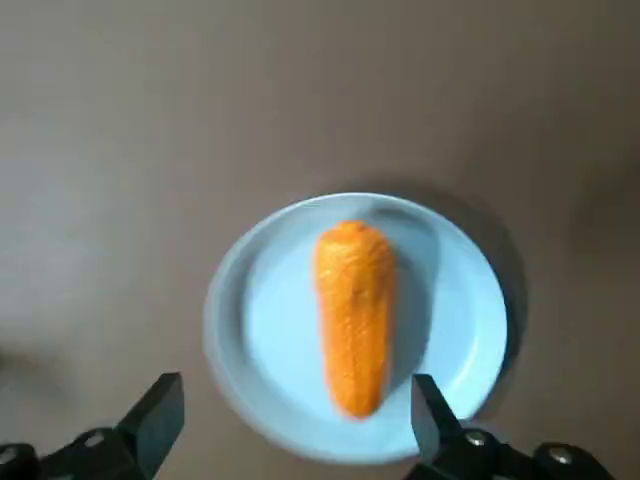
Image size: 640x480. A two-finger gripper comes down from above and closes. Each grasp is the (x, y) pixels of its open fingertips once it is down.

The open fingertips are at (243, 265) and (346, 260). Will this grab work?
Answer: No

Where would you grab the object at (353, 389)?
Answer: [[306, 314], [407, 314]]

